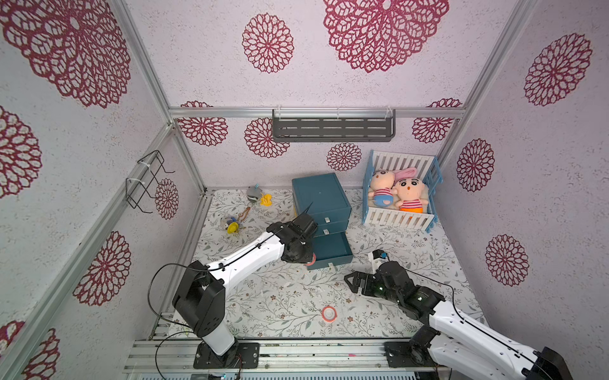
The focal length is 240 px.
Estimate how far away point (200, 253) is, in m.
1.004
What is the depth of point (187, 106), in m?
0.941
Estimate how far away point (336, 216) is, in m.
0.888
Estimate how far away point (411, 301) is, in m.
0.588
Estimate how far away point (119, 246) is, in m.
0.722
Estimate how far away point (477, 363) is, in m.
0.535
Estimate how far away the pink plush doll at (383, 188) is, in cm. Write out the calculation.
True size: about 16.9 cm
Endpoints: (383, 170), (383, 206)
Apparent size = 206 - 170 = 36 px
Distance from the camera = focal length * true size / apparent size = 240 * 16.9 / 36 = 112.7 cm
